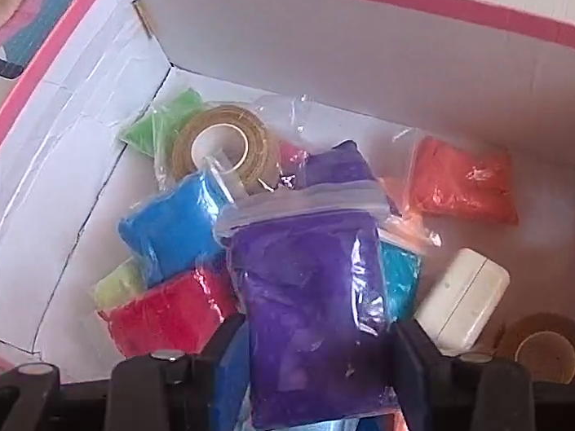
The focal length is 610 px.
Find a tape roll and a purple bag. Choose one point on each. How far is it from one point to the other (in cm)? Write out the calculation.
Tape roll: at (226, 133), depth: about 29.6 cm
Purple bag: at (307, 276), depth: about 13.9 cm
Gap across the image: about 6.5 cm
Depth gap = 29.6 - 13.9 = 15.7 cm
Distance = sqrt(gap across the image^2 + depth gap^2) = sqrt(6.5^2 + 15.7^2) = 17.0 cm
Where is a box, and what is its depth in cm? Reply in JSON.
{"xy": [385, 59], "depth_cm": 28.8}
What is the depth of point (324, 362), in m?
0.136
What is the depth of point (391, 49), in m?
0.280
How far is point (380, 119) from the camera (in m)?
0.332
